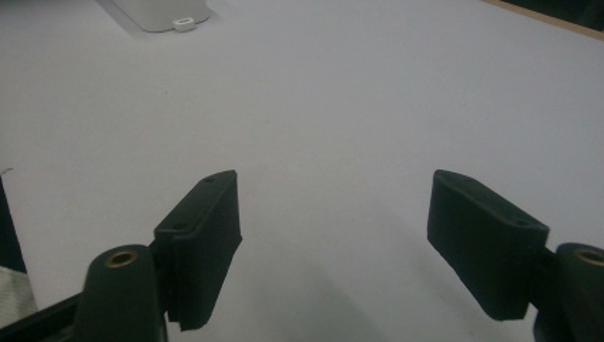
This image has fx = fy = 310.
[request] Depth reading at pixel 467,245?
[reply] 8.3cm
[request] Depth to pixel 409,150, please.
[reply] 19.8cm
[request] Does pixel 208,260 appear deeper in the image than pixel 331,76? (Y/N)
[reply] N
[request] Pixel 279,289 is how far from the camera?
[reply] 13.2cm
